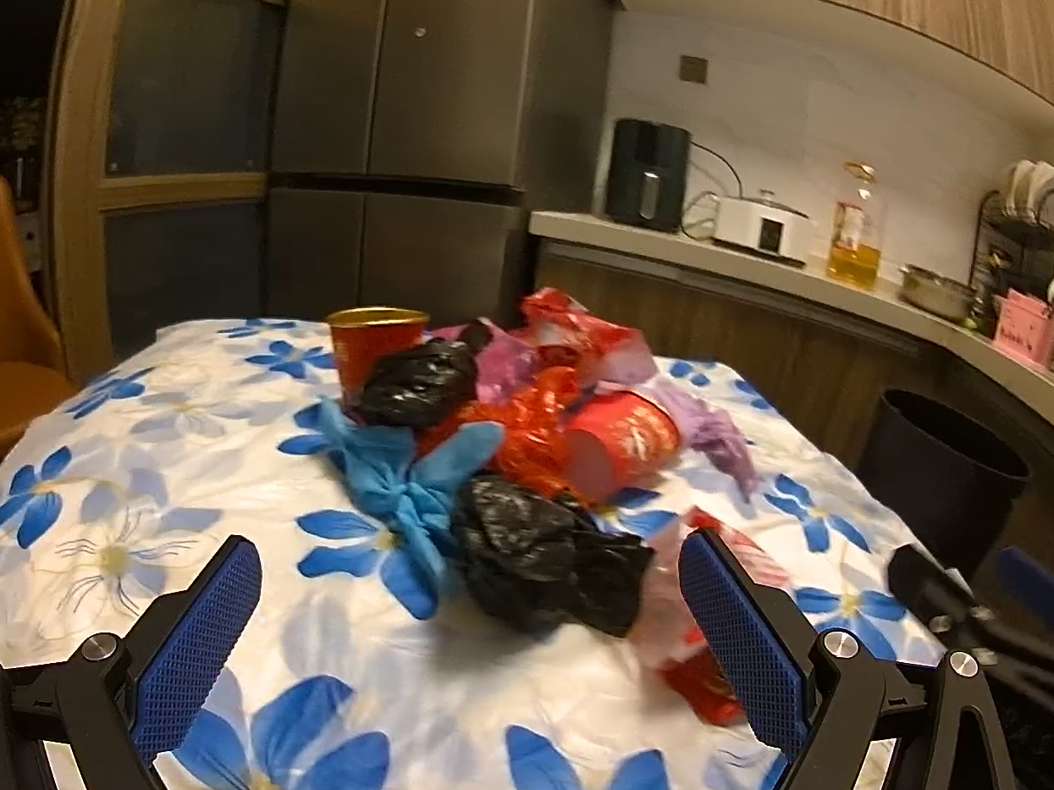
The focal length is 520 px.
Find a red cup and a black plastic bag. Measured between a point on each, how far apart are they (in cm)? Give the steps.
Red cup: at (620, 436), depth ~ 31.9 cm
Black plastic bag: at (417, 387), depth ~ 29.5 cm
Offset across the image ~ 12.9 cm
Depth offset = 31.9 - 29.5 = 2.4 cm
Distance = sqrt(offset across the image**2 + depth offset**2) = sqrt(12.9**2 + 2.4**2) = 13.1 cm
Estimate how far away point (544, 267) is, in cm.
111.0
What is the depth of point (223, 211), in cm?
118.8
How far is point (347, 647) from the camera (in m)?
0.20
